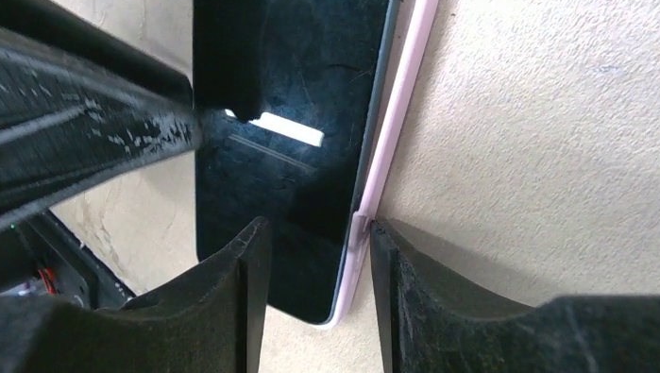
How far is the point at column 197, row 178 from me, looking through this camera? 18.0 cm from the camera.
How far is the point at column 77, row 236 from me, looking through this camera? 33.1 cm from the camera.
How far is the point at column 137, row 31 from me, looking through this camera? 19.7 cm from the camera.
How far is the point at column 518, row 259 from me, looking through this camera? 13.0 cm from the camera.
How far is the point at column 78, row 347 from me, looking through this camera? 3.8 cm from the camera.
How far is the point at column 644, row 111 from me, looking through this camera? 9.9 cm from the camera.
